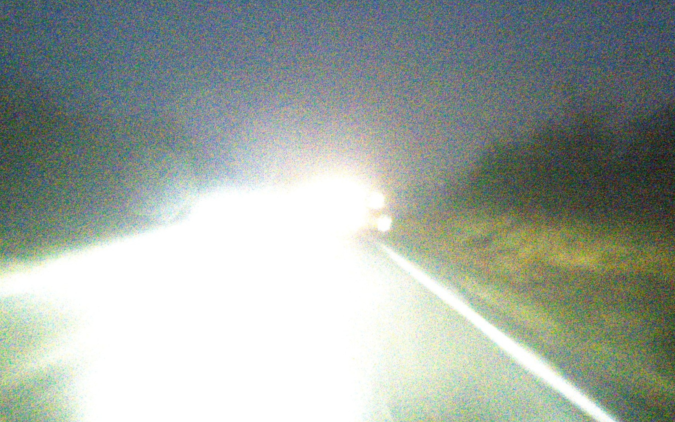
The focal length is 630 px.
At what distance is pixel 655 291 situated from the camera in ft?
37.8

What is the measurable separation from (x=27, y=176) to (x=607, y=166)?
19599mm

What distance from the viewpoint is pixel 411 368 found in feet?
20.5

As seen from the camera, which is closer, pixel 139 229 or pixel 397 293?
pixel 397 293

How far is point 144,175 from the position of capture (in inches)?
1433

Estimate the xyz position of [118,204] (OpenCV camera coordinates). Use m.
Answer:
(-10.76, -0.29, 31.47)

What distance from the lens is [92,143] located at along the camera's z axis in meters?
34.6

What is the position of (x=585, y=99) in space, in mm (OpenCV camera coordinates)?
(8903, -3817, 22514)

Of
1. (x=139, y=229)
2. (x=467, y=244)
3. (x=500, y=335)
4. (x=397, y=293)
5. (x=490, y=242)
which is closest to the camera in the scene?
(x=500, y=335)

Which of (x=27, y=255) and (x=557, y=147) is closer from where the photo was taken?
(x=27, y=255)

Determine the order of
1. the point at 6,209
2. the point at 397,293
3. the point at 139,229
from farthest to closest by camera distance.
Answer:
the point at 139,229 > the point at 6,209 > the point at 397,293

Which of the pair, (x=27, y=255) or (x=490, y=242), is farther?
(x=490, y=242)

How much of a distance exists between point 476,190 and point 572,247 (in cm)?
1669

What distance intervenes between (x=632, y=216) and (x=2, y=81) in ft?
71.8

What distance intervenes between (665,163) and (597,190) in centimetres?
334

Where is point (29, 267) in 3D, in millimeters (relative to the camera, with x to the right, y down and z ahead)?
(-8025, 1406, 16730)

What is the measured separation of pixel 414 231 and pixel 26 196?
80.4 ft

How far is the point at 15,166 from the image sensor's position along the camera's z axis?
876 inches

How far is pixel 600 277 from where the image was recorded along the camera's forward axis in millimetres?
13368

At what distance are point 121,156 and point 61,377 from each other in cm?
3247

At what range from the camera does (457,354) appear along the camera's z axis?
6787mm

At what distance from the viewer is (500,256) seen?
2132cm

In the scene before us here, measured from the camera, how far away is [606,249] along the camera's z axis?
50.6 ft
